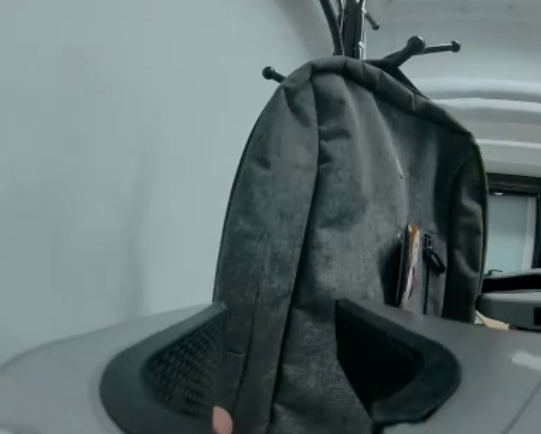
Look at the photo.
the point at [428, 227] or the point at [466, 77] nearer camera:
point at [428, 227]
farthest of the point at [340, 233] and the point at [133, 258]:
point at [133, 258]
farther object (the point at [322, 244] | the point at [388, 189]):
point at [388, 189]
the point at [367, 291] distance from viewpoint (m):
0.151
